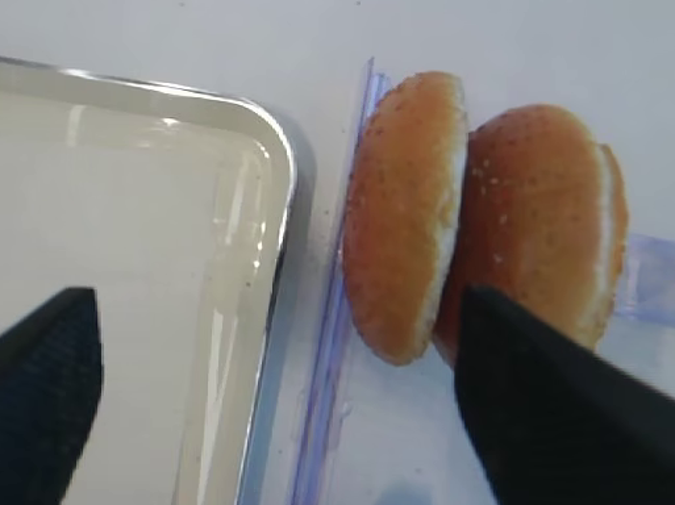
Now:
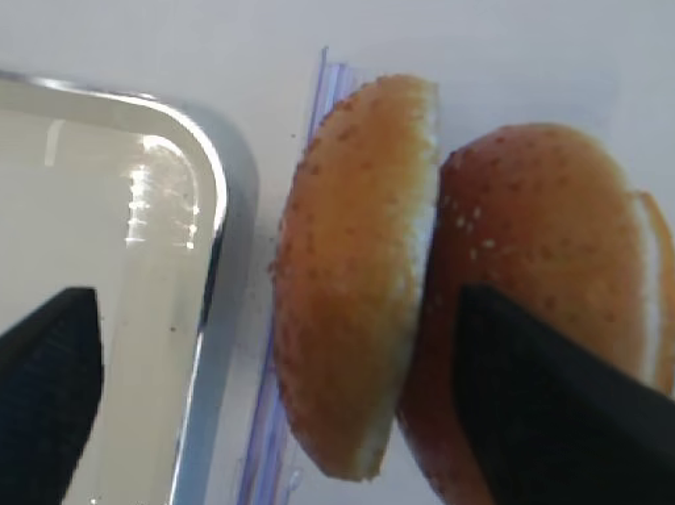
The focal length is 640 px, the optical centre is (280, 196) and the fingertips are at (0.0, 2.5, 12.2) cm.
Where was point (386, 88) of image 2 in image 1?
[425, 78]
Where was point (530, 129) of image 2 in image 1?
[528, 106]
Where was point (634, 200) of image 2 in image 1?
[595, 146]
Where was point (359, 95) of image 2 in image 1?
[405, 83]
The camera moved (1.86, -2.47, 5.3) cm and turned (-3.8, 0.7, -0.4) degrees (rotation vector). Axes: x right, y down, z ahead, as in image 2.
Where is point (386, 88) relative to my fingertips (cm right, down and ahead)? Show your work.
Same point in image 1: (425, 78)
Lens distortion: small
Without the rotation = (425, 78) rotated by (3.8, -0.7, 0.4) degrees = (420, 35)
Parallax in y = 35 - 88 = -53 px
Pixels from centre = 35 - 196 = -161 px
Depth = (focal length * move down - pixels from centre * move ahead) / parallax = (640 * (-2.47) - (-161) * 5.3) / (-53) = (-1580.8 - (-853.3)) / (-53) = -727.5 / (-53) = 13.7 cm
Right of the camera = (x - centre x) * depth / focal length = (386 - 280) * 13.7 / 640 = 2.3 cm
Down from the camera = (y - centre y) * depth / focal length = (88 - 196) * 13.7 / 640 = -2.3 cm
Offset = (right, down, depth) - fingertips = (2.3, -2.3, 13.7) - (0.0, 2.5, 12.2) = (2.3, -4.8, 1.5) cm
Between the fingers? no
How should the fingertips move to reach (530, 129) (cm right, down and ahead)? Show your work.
Same point in image 1: (528, 106)
Lens distortion: small
Without the rotation = (528, 106) rotated by (3.8, -0.7, 0.4) degrees = (523, 64)
Parallax in y = 64 - 129 = -65 px
Pixels from centre = 64 - 196 = -132 px
Depth = (focal length * move down - pixels from centre * move ahead) / parallax = (640 * (-2.47) - (-132) * 5.3) / (-65) = (-1580.8 - (-699.6)) / (-65) = -881.2 / (-65) = 13.6 cm
Right of the camera = (x - centre x) * depth / focal length = (530 - 280) * 13.6 / 640 = 5.3 cm
Down from the camera = (y - centre y) * depth / focal length = (129 - 196) * 13.6 / 640 = -1.4 cm
Offset = (right, down, depth) - fingertips = (5.3, -1.4, 13.6) - (0.0, 2.5, 12.2) = (5.3, -3.9, 1.4) cm
Between the fingers? no
